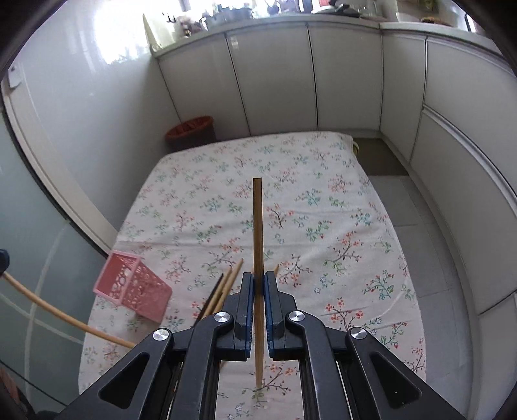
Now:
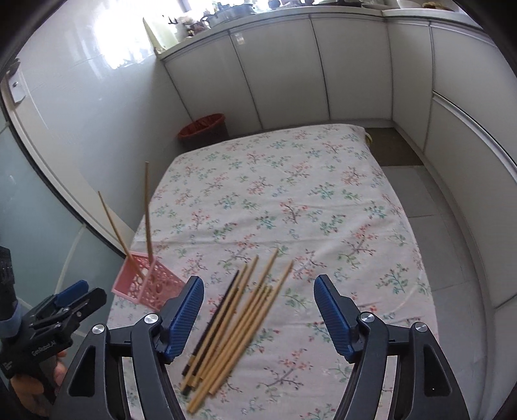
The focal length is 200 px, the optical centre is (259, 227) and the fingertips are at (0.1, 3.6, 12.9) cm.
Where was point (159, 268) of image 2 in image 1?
[142, 269]
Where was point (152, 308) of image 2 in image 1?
[134, 310]
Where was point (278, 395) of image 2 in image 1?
[265, 401]
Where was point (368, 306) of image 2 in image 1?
[354, 311]
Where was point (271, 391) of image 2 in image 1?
[258, 396]
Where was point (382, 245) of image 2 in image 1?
[367, 252]
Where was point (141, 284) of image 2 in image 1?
[123, 284]
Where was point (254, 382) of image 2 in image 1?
[240, 387]
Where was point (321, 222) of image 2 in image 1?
[307, 228]
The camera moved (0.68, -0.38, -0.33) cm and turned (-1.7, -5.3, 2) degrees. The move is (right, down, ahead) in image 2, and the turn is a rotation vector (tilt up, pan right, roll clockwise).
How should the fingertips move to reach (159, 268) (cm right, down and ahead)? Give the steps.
In image 1: (142, 269)
Lens distortion: too large to triangulate
Depth ≈ 25.9 cm
Right of the camera ≈ -14.5 cm
Down from the camera ≈ 6.0 cm
From the fingertips = (right, down, depth) − fingertips = (-14.5, 6.0, 25.9) − (0.1, 3.6, 12.9) = (-14.6, 2.4, 13.0) cm
Is that point where the fingertips would close? no
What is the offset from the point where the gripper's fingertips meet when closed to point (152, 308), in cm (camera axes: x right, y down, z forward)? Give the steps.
In image 1: (134, 310)
Lens distortion: too large to triangulate
Depth ≈ 23.9 cm
Right of the camera ≈ -15.2 cm
Down from the camera ≈ 11.6 cm
From the fingertips = (right, down, depth) − fingertips = (-15.2, 11.6, 23.9) − (0.1, 3.6, 12.9) = (-15.3, 8.0, 11.0) cm
Is that point where the fingertips would close? no
